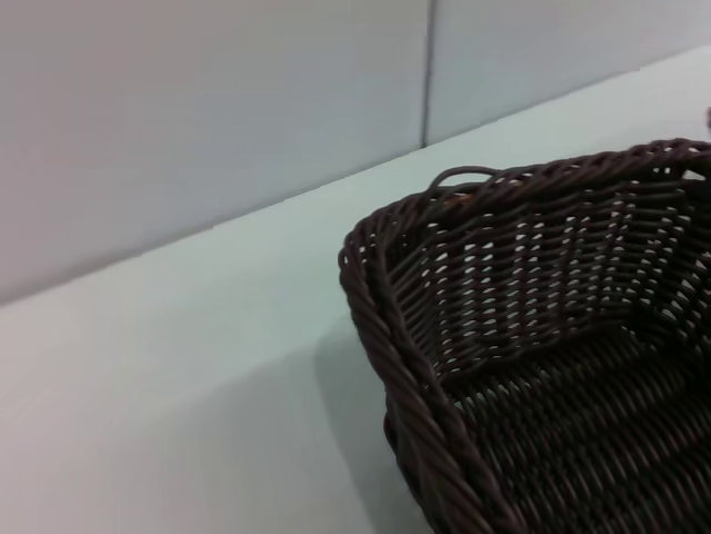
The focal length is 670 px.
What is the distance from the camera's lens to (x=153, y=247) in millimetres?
435

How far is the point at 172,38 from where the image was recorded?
0.355 metres

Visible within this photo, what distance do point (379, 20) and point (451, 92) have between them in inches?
3.51

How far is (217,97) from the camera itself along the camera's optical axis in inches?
15.33

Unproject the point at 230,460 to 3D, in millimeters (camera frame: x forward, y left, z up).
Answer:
(323, 56, -90)

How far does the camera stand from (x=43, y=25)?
12.62 inches

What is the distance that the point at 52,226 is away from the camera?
1.288 ft

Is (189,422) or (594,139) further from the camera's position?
(594,139)

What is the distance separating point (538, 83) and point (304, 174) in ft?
0.638

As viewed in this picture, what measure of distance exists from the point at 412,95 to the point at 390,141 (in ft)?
0.116

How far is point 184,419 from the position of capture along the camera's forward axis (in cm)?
34.1

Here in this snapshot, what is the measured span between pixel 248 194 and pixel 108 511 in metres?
0.213

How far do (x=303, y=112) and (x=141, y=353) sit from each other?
175mm

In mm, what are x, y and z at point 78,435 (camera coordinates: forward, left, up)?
(339, 134, -82)

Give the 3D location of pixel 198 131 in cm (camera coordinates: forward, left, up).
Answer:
(39.8, 8.8, 8.1)

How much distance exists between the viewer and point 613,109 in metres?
0.507

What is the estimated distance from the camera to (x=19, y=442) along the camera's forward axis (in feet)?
1.112

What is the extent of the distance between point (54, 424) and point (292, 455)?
4.90 inches

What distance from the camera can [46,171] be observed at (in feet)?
1.214
